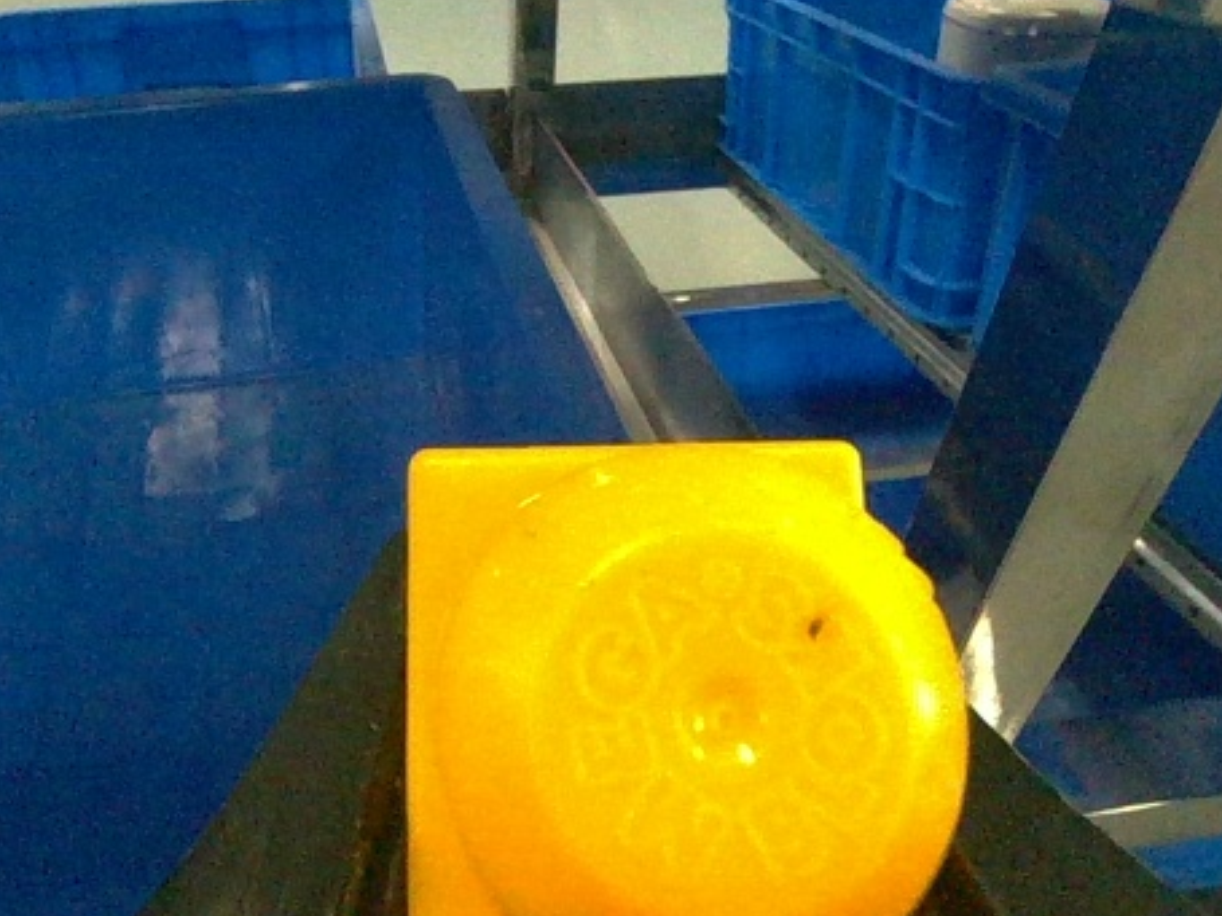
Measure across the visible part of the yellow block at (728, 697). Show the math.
True span ~ 3.5 cm
Edges: (406, 697), (965, 697)
Span in pixels = 965 - 406 = 559 px
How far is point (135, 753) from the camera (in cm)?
42.2
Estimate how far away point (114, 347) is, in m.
0.596
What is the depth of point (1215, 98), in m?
0.196
